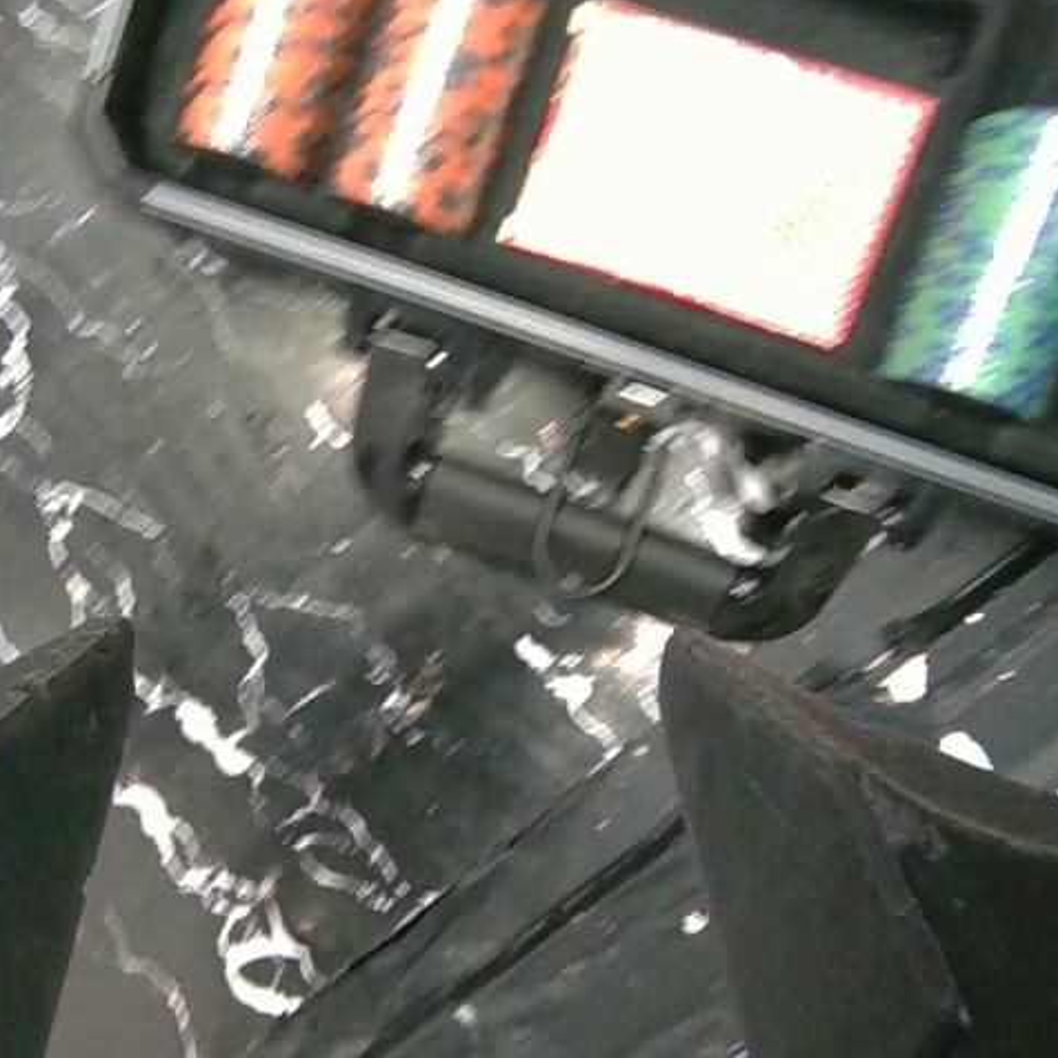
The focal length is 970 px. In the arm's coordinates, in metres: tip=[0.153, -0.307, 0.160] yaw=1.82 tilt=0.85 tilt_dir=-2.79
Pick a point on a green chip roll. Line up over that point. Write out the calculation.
Green chip roll: pixel (1050, 163)
Going straight down, the gripper lands at: (454, 575)
Error right in the image: about 0.141 m
Error up in the image: about 0.101 m
Image right, in the arm's axes = (cos(yaw), sin(yaw)) = (cos(1.82), sin(1.82)) = (-0.247, 0.969)
Image up, in the arm's axes = (-sin(yaw), cos(yaw)) = (-0.969, -0.247)
Move = error right * image right + error up * image up = 0.141 * (-0.247, 0.969) + 0.101 * (-0.969, -0.247) = (-0.133, 0.112) m
Target = tip + move = (0.153, -0.307) + (-0.133, 0.112) = (0.020, -0.195) m
Distance to move = sqrt((-0.133)^2 + 0.112^2) = 0.174 m
Lined up to begin with (within 0.02 m)? 0.174 >= 0.02, so no
